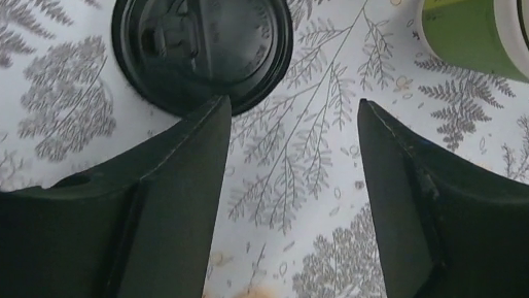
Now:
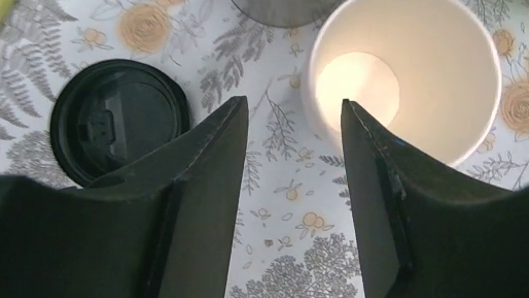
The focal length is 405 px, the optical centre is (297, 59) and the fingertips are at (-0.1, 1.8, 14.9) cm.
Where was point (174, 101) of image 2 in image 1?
[271, 6]
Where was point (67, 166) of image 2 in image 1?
[133, 83]
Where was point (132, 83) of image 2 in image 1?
out of view
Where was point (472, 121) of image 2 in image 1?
out of view
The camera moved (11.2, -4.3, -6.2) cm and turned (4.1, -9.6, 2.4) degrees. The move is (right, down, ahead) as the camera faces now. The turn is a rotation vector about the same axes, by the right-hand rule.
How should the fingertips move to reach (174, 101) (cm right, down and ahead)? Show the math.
In image 1: (271, 6)
Lens distortion: small
With the camera's turn undone = (271, 6) rotated by (-4.1, 9.6, -2.4) degrees = (337, 35)
Disparity in x = 337 - 174 = 163 px
Pixels from centre = 337 - 297 = 40 px
Depth = (focal length * move right - pixels from centre * move ahead) / disparity = (405 * 11.2 - 40 * (-6.2)) / 163 = (4536 - (-248)) / 163 = 4784 / 163 = 29.3 cm
Right of the camera = (x - centre x) * depth / focal length = (174 - 297) * 29.3 / 405 = -8.9 cm
Down from the camera = (y - centre y) * depth / focal length = (101 - 59) * 29.3 / 405 = 3.0 cm
From the fingertips = (right, down, depth) - fingertips = (-8.9, 3.0, 29.3) - (-0.1, 1.8, 14.9) = (-8.8, 1.2, 14.4) cm
Would the fingertips close on that exact spot? no
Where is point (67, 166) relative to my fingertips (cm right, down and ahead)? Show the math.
In image 1: (133, 83)
Lens distortion: small
With the camera's turn undone = (133, 83) rotated by (-4.1, 9.6, -2.4) degrees = (208, 116)
Disparity in x = 208 - 67 = 141 px
Pixels from centre = 208 - 297 = -89 px
Depth = (focal length * move right - pixels from centre * move ahead) / disparity = (405 * 11.2 - (-89) * (-6.2)) / 141 = (4536 - 551.8) / 141 = 3984.2 / 141 = 28.3 cm
Right of the camera ≈ -16.3 cm
Down from the camera ≈ 7.6 cm
From the fingertips = (right, down, depth) - fingertips = (-16.3, 7.6, 28.3) - (-0.1, 1.8, 14.9) = (-16.2, 5.8, 13.4) cm
Would the fingertips close on that exact spot? no
